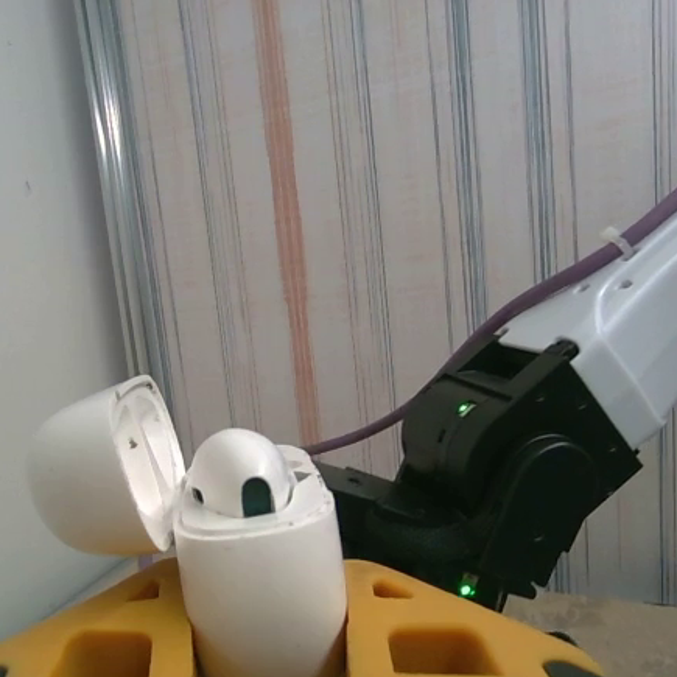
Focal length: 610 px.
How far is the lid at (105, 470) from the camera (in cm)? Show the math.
Real size ≈ 2.3 cm
Edge pixels: (82, 400), (133, 552)
Size in pixels = sqrt((133 - 82)^2 + (552 - 400)^2) = 160 px
Depth = focal length * real size / size in pixels = 610 * 2.3 / 160 = 8.8 cm
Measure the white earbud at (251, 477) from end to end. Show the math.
Real size ≈ 1.4 cm
Edge pixels: (194, 458), (292, 491)
Size in pixels = sqrt((292 - 194)^2 + (491 - 458)^2) = 103 px
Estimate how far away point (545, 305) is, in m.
0.28
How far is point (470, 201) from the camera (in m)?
0.69
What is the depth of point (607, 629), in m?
0.58
